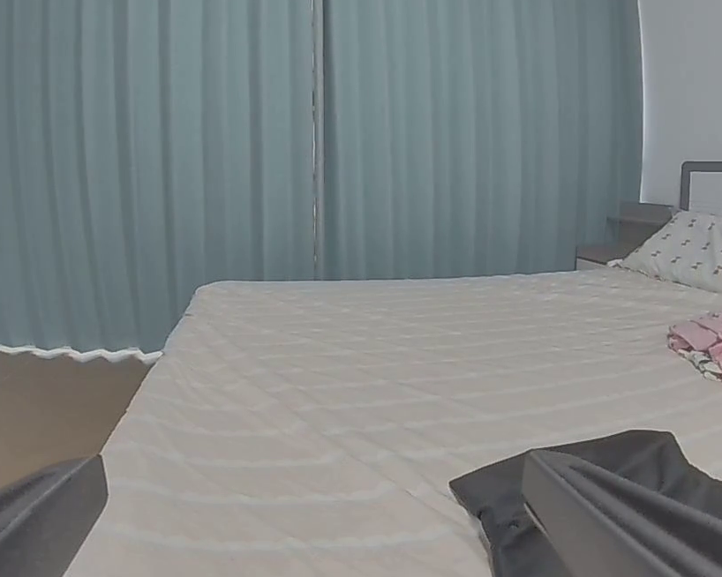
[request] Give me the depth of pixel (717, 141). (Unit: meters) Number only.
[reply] 1.59
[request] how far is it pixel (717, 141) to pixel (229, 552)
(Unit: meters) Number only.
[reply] 2.17
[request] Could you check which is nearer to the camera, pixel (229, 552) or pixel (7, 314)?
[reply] pixel (229, 552)
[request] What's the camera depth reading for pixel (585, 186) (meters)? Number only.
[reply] 2.06
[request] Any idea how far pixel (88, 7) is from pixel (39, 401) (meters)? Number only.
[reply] 1.62
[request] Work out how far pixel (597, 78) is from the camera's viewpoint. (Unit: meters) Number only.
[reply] 1.93
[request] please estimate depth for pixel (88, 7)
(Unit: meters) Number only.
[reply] 1.49
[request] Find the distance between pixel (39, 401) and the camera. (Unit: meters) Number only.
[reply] 1.45
